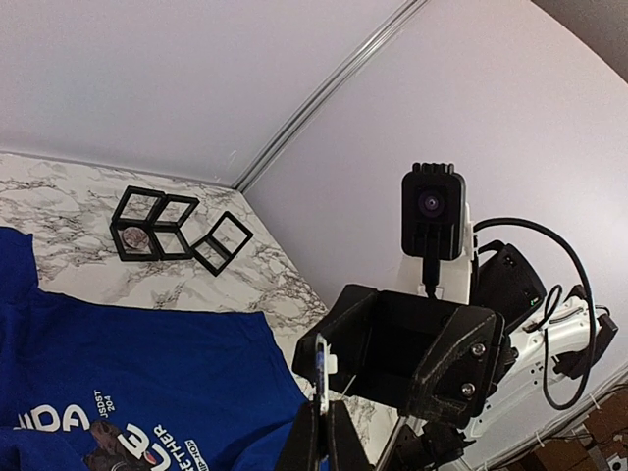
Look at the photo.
- From where the camera sits, does the spot at (376, 447) lie nearer than the spot at (341, 236)? Answer yes or no.
- yes
- From where the camera sits, does the spot at (270, 399) lie nearer than the spot at (569, 91)? Answer yes or no.
- yes
- From where the camera sits, does the spot at (314, 322) lie nearer than the spot at (452, 345)? Answer yes or no.
- no
- What distance is the spot at (320, 342) from the camera at?
- roughly 10.0 centimeters
- Report the point-to-point distance between the spot at (341, 236) and the spot at (376, 447).
- roughly 48.9 centimeters
- Q: distance between the spot at (270, 399) and the spot at (452, 345)?
- roughly 38.3 centimeters
- How far is the spot at (320, 342) located from the spot at (314, 322)?
- roughly 60.7 centimeters
